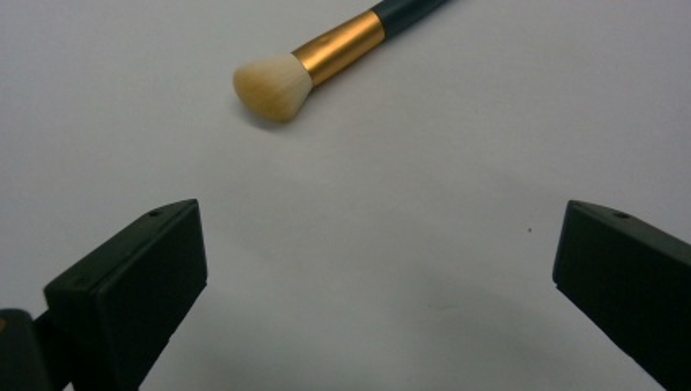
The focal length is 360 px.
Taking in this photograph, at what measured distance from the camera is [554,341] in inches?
5.10

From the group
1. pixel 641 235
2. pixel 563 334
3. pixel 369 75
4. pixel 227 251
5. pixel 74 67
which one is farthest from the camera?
pixel 74 67

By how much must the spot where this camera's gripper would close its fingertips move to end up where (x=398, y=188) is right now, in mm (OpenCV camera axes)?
(15, -10, 46)

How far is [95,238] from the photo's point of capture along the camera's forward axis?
168mm

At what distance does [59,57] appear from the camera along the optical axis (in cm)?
21.7

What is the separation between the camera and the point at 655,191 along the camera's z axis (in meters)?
0.143

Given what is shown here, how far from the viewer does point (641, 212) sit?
0.141 m

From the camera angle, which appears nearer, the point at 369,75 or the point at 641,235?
the point at 641,235

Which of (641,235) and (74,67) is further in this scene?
(74,67)

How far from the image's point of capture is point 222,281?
0.153 metres

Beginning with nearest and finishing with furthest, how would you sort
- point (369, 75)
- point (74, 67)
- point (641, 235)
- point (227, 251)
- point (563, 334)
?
1. point (641, 235)
2. point (563, 334)
3. point (227, 251)
4. point (369, 75)
5. point (74, 67)

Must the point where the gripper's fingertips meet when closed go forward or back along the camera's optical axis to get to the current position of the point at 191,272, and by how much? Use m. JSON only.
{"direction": "back", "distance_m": 0.029}

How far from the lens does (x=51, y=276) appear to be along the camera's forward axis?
6.44 inches

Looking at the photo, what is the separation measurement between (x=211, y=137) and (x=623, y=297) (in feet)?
0.569

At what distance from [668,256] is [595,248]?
0.050 ft

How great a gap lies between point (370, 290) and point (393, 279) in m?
0.010

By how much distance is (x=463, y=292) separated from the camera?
0.139 meters

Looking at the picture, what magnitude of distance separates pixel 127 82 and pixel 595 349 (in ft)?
0.846

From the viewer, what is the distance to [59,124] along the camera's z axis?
7.76 inches

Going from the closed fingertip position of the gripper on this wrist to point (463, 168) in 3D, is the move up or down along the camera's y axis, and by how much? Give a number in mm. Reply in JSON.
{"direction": "up", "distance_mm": 18}

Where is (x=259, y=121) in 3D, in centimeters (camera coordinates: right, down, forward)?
(-4.3, -3.8, 18.0)

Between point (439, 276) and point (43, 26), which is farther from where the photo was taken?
point (43, 26)

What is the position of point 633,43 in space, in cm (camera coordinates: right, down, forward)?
(13.9, -7.3, 17.0)

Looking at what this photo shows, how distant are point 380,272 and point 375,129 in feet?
0.223

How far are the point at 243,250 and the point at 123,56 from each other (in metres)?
0.150

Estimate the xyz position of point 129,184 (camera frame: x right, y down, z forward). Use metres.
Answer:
(-0.108, -0.005, 0.177)

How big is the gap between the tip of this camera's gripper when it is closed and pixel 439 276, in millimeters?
49
